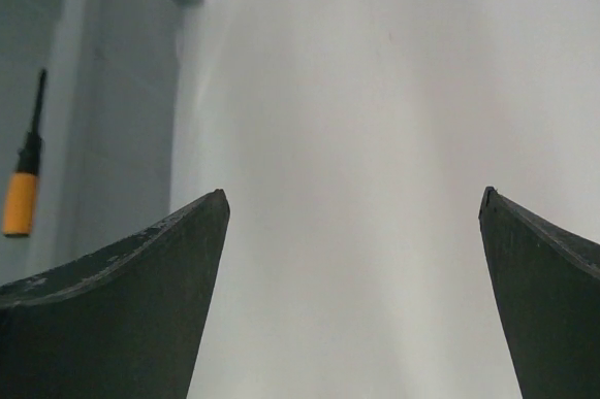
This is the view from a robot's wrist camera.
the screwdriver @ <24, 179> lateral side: Left
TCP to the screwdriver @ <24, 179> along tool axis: 142 mm
